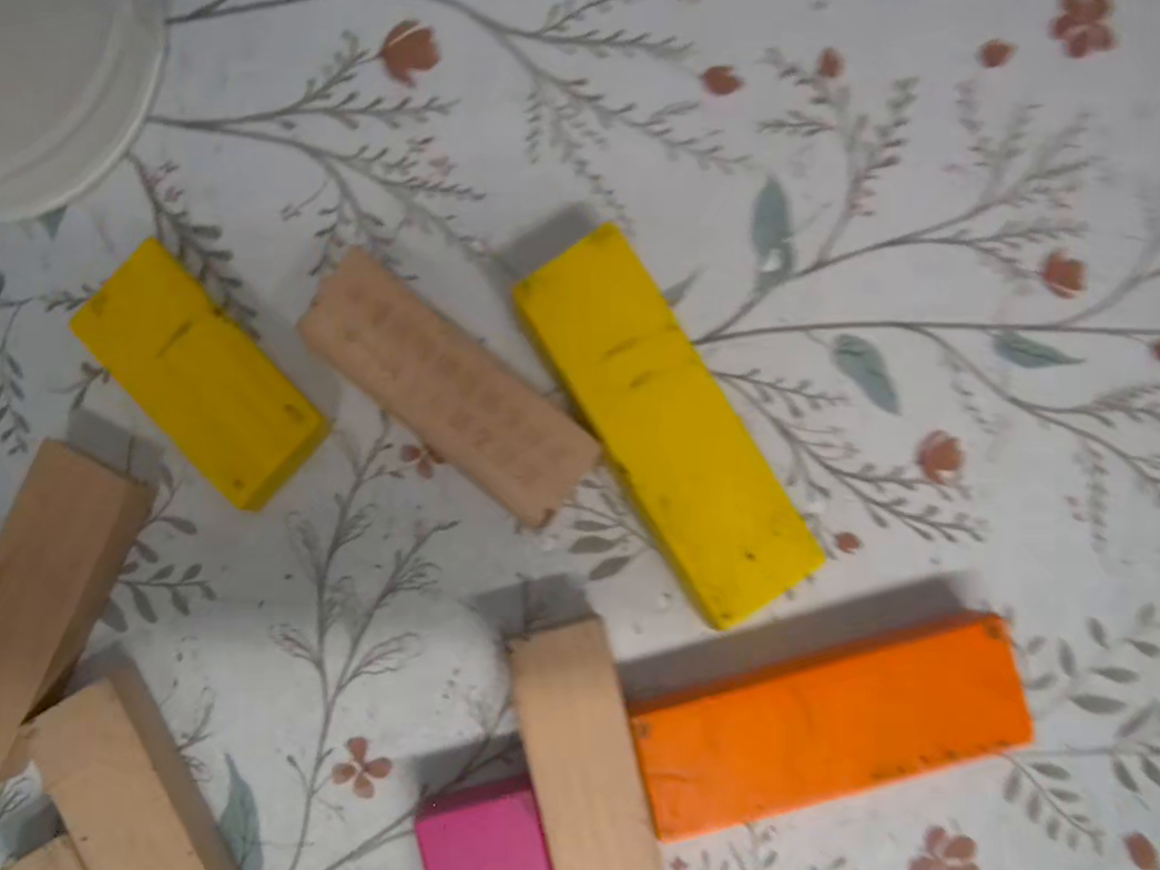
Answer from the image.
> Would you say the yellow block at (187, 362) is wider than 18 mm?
Yes
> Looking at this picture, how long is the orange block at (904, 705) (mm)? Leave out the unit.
87
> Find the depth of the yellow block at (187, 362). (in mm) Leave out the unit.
176
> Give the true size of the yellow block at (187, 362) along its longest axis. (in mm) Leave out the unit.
61
